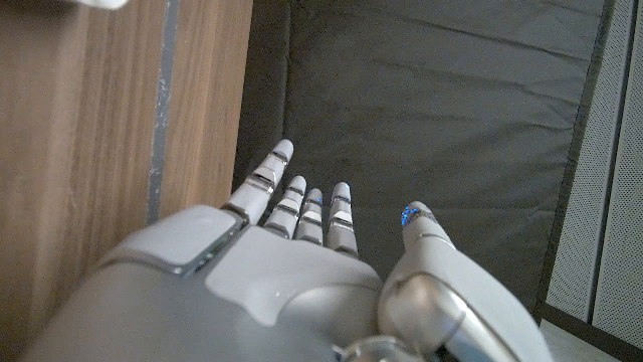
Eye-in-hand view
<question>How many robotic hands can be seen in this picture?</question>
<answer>There is one robotic hand.</answer>
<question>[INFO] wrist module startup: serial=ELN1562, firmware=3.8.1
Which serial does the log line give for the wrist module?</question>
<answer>Serial ELN1562</answer>
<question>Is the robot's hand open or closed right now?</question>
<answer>The hand is open.</answer>
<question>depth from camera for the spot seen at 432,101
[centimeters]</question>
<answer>about 50.3 cm</answer>
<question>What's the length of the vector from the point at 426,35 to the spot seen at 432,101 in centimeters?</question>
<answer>about 12.8 cm</answer>
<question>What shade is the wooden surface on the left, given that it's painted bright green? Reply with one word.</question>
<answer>Brown</answer>
